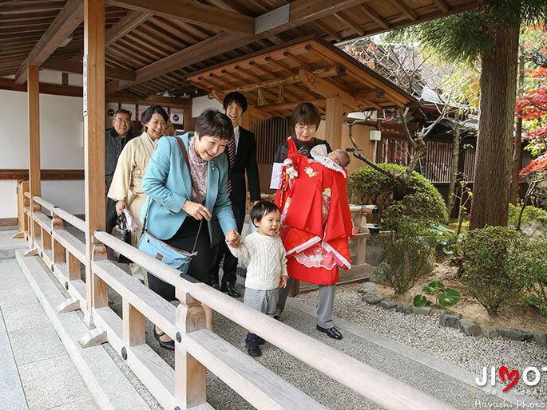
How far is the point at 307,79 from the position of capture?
495cm

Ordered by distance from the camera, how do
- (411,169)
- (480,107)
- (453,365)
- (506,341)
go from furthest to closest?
(411,169) → (480,107) → (506,341) → (453,365)

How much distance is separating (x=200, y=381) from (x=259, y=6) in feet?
12.5

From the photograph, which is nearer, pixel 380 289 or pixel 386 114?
pixel 380 289

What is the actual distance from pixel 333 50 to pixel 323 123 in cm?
423

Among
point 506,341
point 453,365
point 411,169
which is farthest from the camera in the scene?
point 411,169

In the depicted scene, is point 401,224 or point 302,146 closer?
point 302,146

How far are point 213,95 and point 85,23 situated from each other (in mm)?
3228

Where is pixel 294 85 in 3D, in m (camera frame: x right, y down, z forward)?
(0.28, -1.63, 5.78)

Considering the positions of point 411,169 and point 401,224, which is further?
point 411,169

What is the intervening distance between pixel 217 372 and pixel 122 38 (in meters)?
5.96

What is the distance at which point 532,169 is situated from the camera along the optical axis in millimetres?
10604

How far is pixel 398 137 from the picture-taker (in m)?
11.6

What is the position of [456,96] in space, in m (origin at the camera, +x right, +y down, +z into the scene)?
(4.18, -2.49, 9.78)

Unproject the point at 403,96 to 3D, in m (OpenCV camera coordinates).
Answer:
(1.51, -1.26, 4.96)

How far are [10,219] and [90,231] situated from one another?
249 inches

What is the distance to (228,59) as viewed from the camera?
615cm

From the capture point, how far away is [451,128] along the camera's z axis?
1218 centimetres

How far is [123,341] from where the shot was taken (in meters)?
3.36

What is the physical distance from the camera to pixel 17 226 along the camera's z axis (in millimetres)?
8867

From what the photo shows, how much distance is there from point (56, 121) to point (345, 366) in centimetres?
934

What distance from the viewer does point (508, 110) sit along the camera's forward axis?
19.8ft

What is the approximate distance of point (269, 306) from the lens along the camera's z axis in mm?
3585
